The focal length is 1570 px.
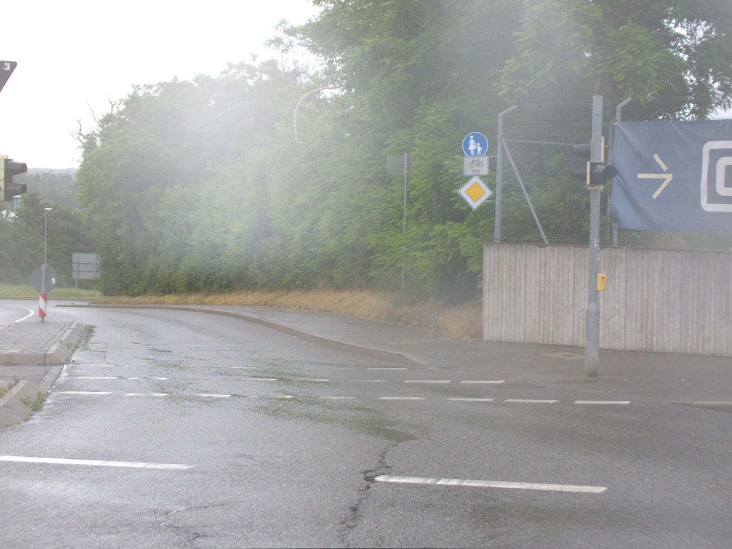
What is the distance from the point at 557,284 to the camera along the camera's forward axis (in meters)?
23.2

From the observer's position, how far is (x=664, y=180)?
21694mm

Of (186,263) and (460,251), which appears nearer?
(460,251)

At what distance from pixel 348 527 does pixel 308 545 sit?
2.09ft

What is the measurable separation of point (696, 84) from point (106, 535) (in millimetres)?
20827

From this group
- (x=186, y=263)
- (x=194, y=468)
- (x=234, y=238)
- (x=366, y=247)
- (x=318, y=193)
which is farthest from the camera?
(x=186, y=263)

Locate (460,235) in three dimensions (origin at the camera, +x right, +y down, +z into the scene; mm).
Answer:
(1752, -710, 29140)

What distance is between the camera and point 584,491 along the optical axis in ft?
33.2

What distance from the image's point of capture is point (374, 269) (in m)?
40.2

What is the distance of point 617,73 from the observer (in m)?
24.7

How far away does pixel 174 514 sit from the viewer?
9.19 metres

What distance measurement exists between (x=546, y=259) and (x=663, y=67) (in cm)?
378

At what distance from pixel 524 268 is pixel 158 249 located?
5751 centimetres

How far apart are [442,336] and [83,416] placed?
12.0 meters

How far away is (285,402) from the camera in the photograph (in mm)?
15902

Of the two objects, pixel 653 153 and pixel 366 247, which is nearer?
pixel 653 153

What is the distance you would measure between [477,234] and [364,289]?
16.2 m

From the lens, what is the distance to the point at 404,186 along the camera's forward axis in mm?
37972

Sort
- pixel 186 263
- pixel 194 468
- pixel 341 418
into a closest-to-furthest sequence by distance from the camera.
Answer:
pixel 194 468 < pixel 341 418 < pixel 186 263

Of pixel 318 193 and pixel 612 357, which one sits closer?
pixel 612 357

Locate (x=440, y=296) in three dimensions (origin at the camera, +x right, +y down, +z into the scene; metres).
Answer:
(1.58, 0.46, 33.17)

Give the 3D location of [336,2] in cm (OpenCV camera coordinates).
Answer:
(-75, -678, 3922)

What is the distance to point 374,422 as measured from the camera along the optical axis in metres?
13.8
